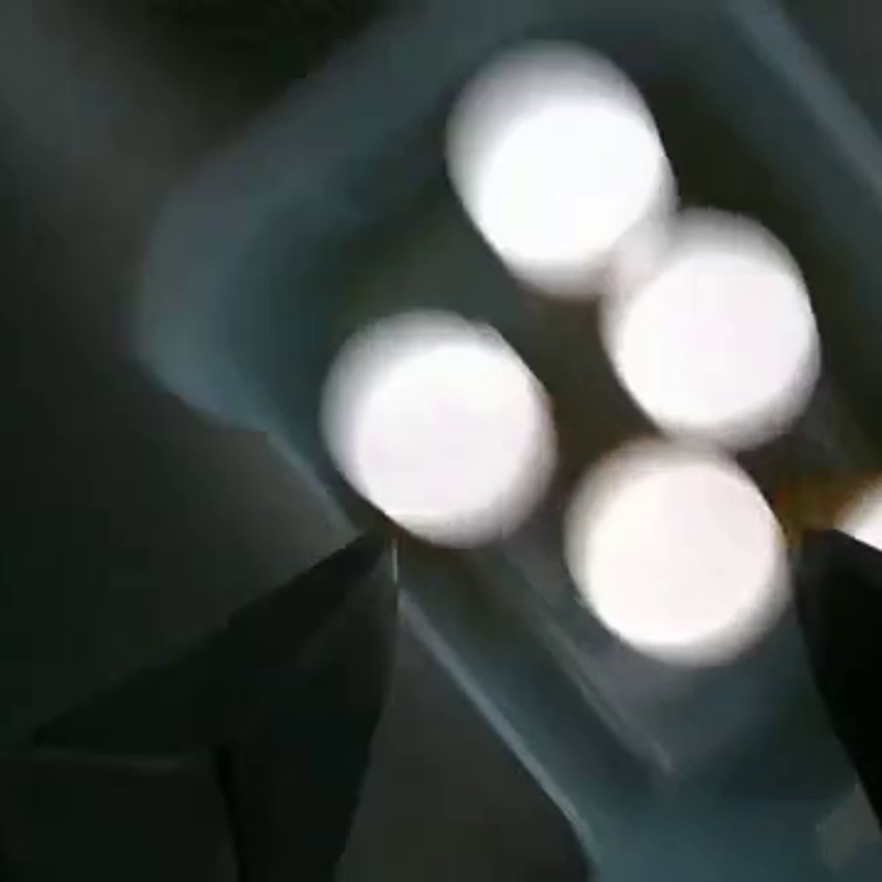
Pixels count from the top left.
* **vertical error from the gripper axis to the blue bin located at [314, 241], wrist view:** 30 mm up
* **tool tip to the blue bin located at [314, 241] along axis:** 122 mm
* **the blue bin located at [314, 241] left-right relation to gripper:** Left
